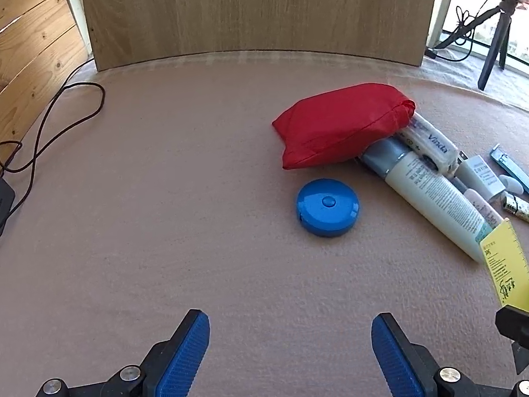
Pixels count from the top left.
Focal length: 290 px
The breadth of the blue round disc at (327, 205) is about 0.05 m.
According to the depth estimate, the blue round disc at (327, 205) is 0.22 m from the camera.
